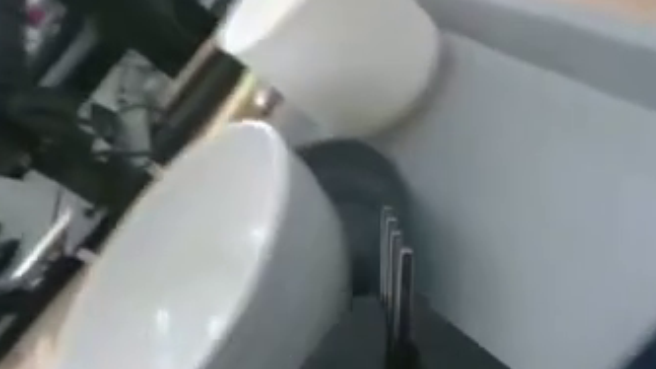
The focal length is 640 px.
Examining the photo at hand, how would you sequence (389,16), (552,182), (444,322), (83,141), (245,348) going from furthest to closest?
(83,141) > (389,16) > (552,182) > (245,348) > (444,322)

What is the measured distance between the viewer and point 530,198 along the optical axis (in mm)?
244

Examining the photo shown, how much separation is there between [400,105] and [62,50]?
86.5 centimetres

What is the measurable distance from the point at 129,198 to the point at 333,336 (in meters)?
0.523

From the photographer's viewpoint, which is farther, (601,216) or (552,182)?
(552,182)

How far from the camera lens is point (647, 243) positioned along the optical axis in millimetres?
199

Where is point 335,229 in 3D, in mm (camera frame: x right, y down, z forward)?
(3, 17, 243)

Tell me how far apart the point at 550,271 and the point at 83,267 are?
49.0 centimetres

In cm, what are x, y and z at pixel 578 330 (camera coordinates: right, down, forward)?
(7.8, 4.5, 19.8)

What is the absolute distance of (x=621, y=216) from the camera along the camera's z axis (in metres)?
0.211

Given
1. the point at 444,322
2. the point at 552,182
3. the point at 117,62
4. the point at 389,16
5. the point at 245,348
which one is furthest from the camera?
the point at 117,62

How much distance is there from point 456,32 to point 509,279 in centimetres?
16.5

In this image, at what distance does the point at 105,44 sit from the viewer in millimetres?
1032

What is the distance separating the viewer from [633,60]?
227 millimetres

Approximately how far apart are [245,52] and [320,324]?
14.7 centimetres

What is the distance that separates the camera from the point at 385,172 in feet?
0.914

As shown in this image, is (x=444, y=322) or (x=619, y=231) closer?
(x=444, y=322)

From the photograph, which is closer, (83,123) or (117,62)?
(83,123)

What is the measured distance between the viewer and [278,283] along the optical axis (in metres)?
0.208

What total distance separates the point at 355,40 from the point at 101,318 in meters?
0.179

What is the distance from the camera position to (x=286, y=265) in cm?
21.2

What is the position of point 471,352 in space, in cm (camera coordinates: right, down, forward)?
(1.8, 2.2, 8.2)

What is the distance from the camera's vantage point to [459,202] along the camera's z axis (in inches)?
10.71
